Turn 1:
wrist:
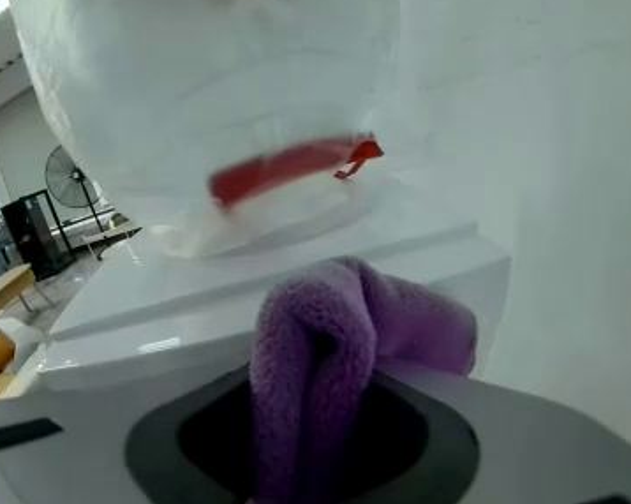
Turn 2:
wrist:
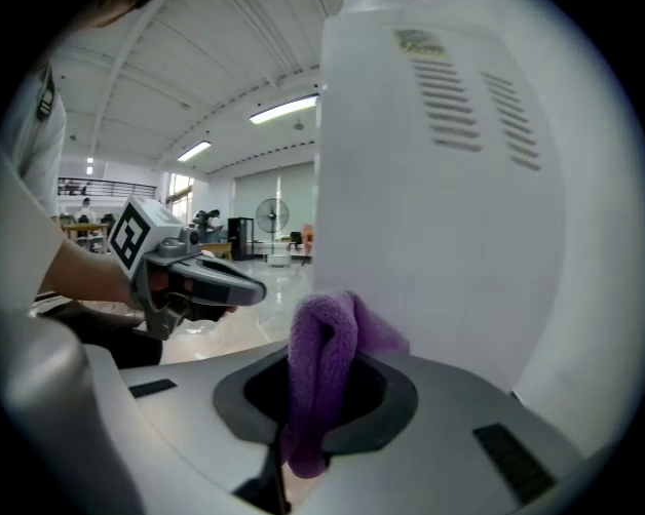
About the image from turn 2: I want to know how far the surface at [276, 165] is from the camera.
about 146.7 inches
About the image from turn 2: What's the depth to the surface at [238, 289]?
about 6.0 inches
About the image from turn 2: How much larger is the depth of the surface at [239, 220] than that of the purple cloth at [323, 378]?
about 133.1 inches
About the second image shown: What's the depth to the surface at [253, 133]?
about 109.0 inches
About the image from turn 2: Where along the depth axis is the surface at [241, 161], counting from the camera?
about 155.2 inches
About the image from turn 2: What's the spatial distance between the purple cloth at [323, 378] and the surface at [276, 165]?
about 181.4 inches
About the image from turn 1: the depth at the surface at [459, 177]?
about 19.4 inches
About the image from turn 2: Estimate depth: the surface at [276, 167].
about 147.9 inches
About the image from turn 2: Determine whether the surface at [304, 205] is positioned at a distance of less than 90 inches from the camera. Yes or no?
no
